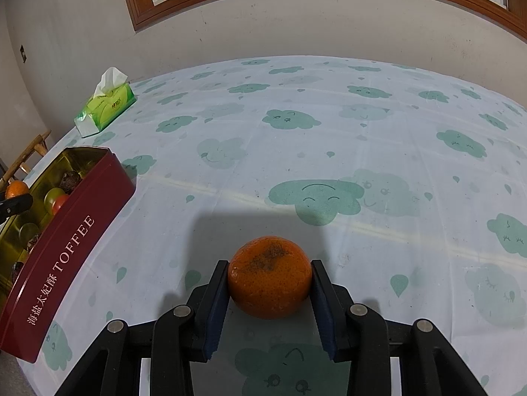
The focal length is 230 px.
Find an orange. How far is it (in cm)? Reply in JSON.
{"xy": [269, 274], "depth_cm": 9.6}
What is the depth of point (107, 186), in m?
0.170
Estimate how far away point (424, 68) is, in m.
0.479
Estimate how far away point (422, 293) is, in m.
0.105
